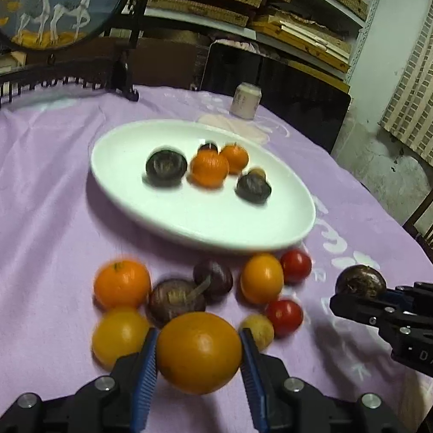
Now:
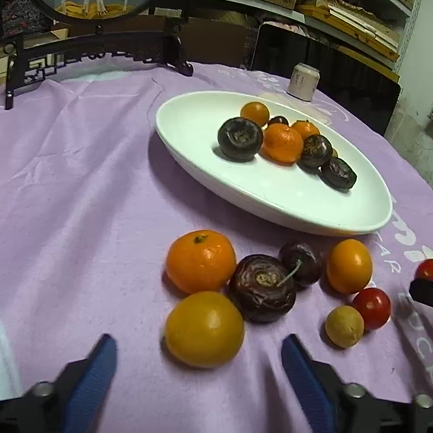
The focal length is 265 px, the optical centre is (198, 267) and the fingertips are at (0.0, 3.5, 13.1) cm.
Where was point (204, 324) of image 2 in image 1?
[119, 337]
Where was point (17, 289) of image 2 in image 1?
out of view
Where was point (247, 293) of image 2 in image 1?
[159, 309]
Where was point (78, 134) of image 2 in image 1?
[26, 169]
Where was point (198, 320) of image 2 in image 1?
[115, 334]
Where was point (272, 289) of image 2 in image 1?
[181, 304]
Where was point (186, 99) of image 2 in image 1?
[120, 133]
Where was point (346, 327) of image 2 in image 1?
[255, 334]
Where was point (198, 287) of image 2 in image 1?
[118, 305]
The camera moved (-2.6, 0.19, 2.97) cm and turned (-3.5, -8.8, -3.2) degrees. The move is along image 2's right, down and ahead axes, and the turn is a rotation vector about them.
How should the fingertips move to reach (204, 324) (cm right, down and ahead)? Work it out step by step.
Same point in image 1: (119, 337)
Lens distortion: too large to triangulate
Depth ≈ 11.0 cm
Right of the camera = (x − centre x) × depth ÷ focal length = (204 − 198) × 11.0 ÷ 265 = 0.2 cm
Down from the camera = (y − centre y) × depth ÷ focal length = (324 − 267) × 11.0 ÷ 265 = 2.4 cm
Offset = (right, down, depth) − fingertips = (0.2, 2.4, 11.0) − (0.0, 3.5, 13.1) = (0.2, -1.1, -2.1) cm
If I closed now, would that point be between the fingertips? maybe
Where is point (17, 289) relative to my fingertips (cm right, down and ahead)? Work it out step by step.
Same point in image 1: out of view, so can't triangulate
Depth ≈ 12.4 cm
Right of the camera ≈ -10.3 cm
Down from the camera ≈ 1.3 cm
Offset = (right, down, depth) − fingertips = (-10.3, 1.3, 12.4) − (0.0, 3.5, 13.1) = (-10.3, -2.2, -0.7) cm
If I closed now, would that point be between the fingertips? no
